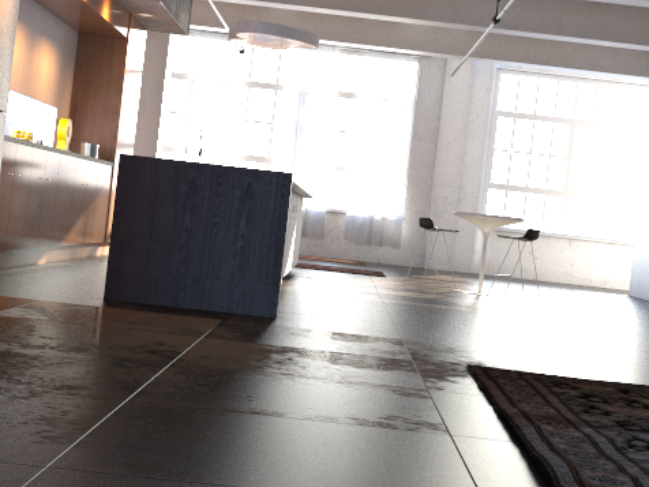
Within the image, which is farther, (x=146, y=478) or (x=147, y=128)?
(x=147, y=128)

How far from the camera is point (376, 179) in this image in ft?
70.8

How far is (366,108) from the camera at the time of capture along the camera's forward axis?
71.0 ft

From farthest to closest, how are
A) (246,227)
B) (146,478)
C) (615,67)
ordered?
(615,67), (246,227), (146,478)

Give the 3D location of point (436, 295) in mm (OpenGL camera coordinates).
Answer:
(1213, -557, -12970)

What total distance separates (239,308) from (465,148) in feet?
46.4

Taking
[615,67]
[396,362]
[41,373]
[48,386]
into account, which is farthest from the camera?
[615,67]

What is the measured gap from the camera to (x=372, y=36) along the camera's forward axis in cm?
1888

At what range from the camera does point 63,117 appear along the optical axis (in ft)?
43.4

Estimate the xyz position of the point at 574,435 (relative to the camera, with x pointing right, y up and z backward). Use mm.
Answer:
(878, -674, -4216)

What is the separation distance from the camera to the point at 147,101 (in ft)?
61.9

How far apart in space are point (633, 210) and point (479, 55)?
5.02m

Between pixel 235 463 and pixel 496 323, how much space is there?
654cm

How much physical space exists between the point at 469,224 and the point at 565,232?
5.94 ft

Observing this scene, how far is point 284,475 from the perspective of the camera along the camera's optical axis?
3.20m

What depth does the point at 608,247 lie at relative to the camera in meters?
21.8

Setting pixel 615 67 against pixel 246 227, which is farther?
pixel 615 67

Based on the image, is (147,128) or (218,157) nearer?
(147,128)

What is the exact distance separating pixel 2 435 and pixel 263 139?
18.6 metres

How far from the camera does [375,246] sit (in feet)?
71.1

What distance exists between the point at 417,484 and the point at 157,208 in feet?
16.4

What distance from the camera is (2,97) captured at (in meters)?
8.76

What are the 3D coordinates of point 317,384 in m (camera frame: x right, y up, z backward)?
(-0.03, -0.58, -5.02)
